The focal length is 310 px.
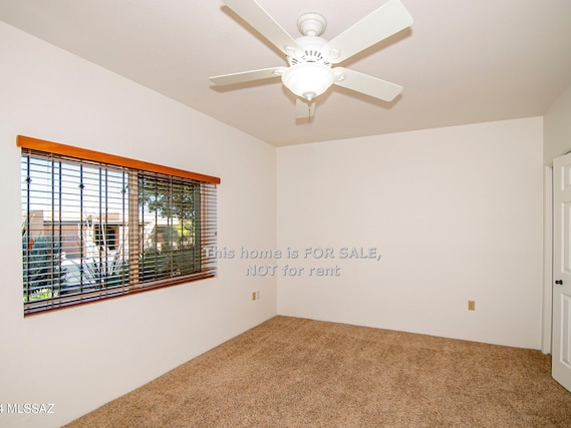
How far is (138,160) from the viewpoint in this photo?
264cm

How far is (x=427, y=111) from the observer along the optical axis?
3211 millimetres

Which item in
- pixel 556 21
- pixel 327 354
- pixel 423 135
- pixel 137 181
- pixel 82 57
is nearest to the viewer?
pixel 556 21

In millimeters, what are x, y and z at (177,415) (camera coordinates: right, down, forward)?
(-777, 1448, 2245)

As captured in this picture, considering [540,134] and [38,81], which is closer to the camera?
[38,81]

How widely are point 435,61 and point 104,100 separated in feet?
8.11

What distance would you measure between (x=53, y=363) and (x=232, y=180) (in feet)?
7.86

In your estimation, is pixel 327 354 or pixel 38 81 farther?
pixel 327 354

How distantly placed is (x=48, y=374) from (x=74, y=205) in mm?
1110

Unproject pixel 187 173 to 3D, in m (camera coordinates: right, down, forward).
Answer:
(-0.96, -0.39, 3.05)

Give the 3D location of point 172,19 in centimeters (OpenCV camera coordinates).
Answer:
(-65, -112, 181)

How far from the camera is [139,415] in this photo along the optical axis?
7.34ft

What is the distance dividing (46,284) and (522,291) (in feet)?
14.5

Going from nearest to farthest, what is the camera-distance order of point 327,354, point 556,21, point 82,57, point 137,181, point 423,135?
point 556,21 < point 82,57 < point 137,181 < point 327,354 < point 423,135

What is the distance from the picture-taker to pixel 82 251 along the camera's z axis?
224cm

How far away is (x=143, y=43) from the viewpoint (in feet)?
6.72

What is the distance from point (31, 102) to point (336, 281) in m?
3.70

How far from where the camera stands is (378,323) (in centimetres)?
408

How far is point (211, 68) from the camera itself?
2.34 metres

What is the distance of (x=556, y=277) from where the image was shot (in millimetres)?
2765

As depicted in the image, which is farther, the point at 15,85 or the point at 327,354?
the point at 327,354

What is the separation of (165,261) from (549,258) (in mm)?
3902

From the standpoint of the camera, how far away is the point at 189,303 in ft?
10.3
